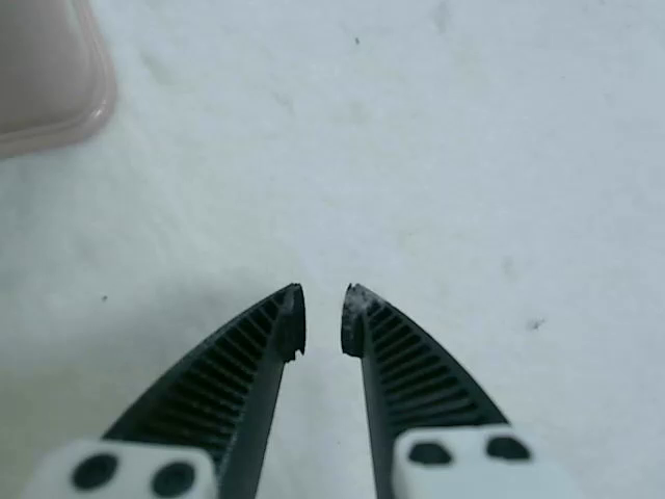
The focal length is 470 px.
Out of the spot at pixel (381, 232) and the spot at pixel (515, 36), the one further from the camera is the spot at pixel (515, 36).
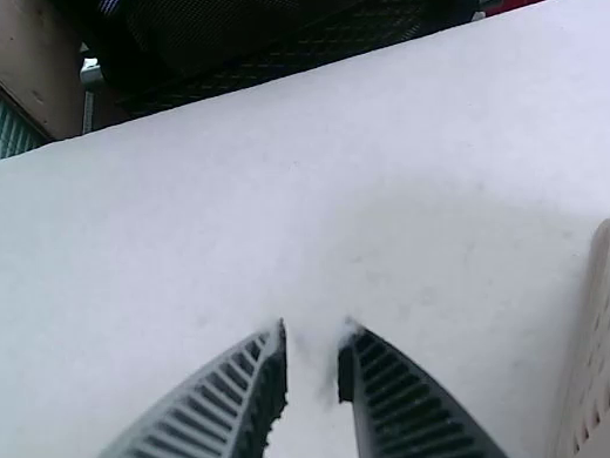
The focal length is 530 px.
Out of the spot at pixel (25, 49) and the spot at pixel (38, 298), the one further from the camera is the spot at pixel (25, 49).
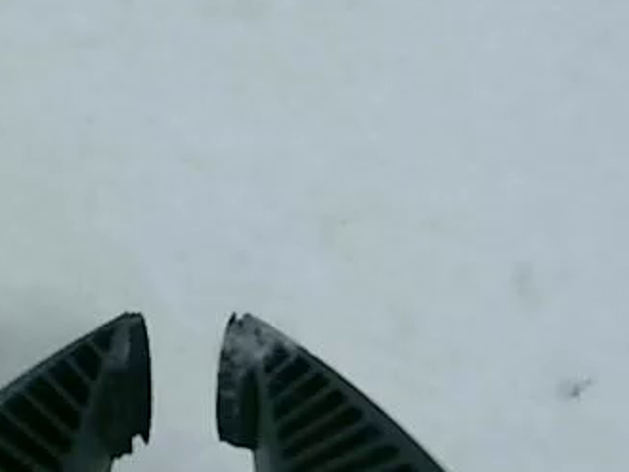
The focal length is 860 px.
Out of the spot at pixel (576, 260) and the spot at pixel (297, 396), the one further from the camera is the spot at pixel (576, 260).
